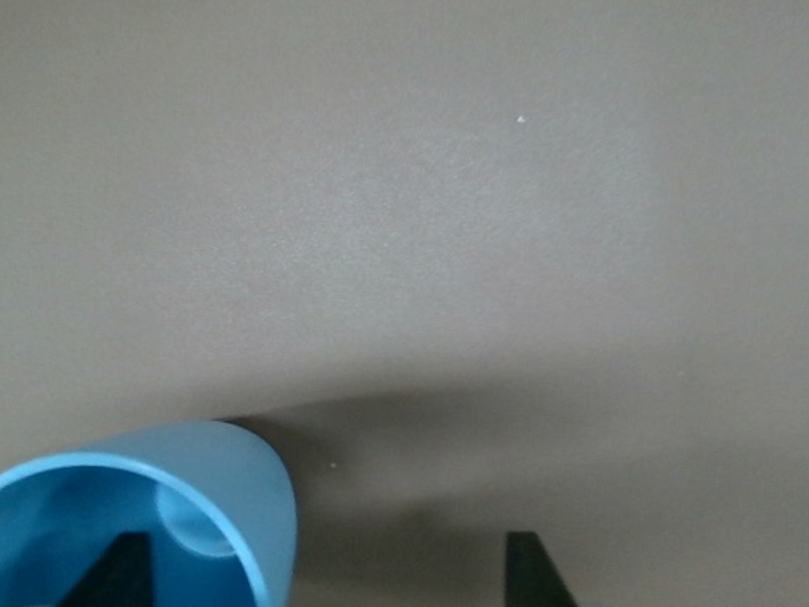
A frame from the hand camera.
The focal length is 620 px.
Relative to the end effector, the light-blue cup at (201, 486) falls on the left.
